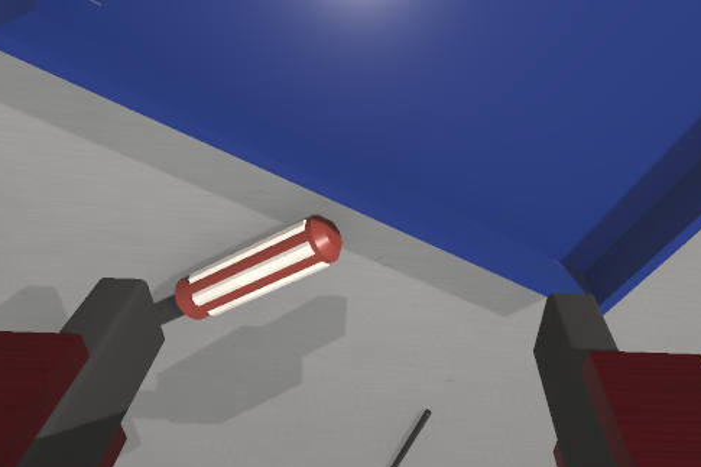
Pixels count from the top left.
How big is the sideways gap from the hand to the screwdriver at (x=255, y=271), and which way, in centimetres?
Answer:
Looks like 3.4 centimeters left.
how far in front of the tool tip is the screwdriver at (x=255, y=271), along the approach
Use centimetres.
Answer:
The screwdriver at (x=255, y=271) is 3.7 centimeters ahead.
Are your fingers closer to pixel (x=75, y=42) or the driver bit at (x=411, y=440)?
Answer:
Should be pixel (x=75, y=42).
